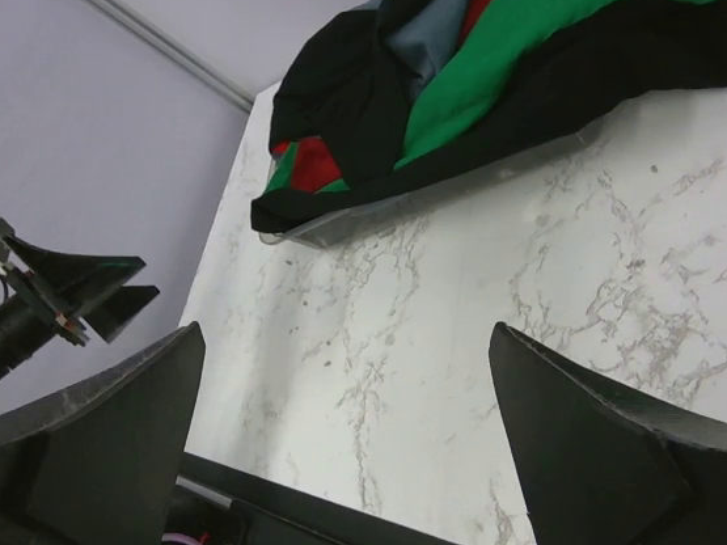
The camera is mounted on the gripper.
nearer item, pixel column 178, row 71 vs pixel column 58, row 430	pixel column 58, row 430
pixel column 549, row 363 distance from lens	0.109 m
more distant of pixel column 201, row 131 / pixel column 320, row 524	pixel column 201, row 131
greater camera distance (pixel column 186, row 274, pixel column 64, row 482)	pixel column 186, row 274
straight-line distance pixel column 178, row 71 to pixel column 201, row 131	0.123 m
